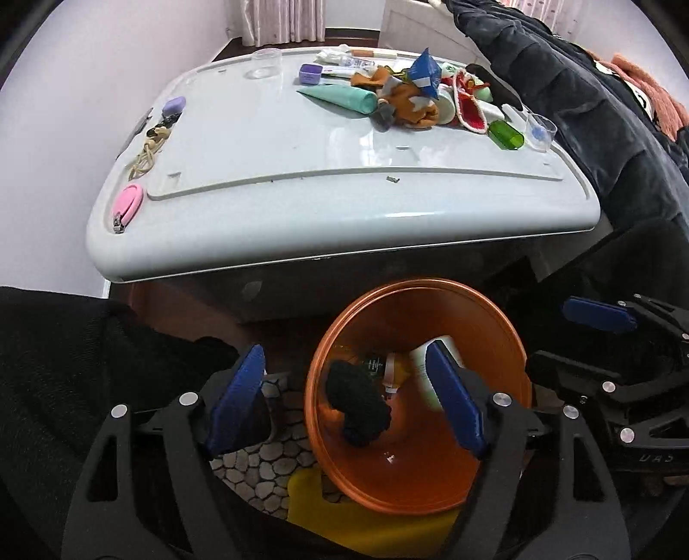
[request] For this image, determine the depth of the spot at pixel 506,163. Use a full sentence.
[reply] The depth at the spot at pixel 506,163 is 24.7 cm.
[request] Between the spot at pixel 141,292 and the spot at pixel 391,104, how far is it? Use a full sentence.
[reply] distance from the spot at pixel 391,104 to the spot at pixel 141,292 is roughly 66.4 cm
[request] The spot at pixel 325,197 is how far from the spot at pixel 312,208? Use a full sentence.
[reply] Taking depth into account, the spot at pixel 312,208 and the spot at pixel 325,197 are 1.5 cm apart.
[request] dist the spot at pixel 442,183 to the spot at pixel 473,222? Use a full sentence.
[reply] Measured point to point, the spot at pixel 442,183 and the spot at pixel 473,222 are 4.6 cm apart.
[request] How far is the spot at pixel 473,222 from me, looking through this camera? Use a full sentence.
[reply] The picture puts the spot at pixel 473,222 at a depth of 20.2 cm.
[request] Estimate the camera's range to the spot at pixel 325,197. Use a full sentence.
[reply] Along the camera's viewing axis, the spot at pixel 325,197 is 19.6 cm out.
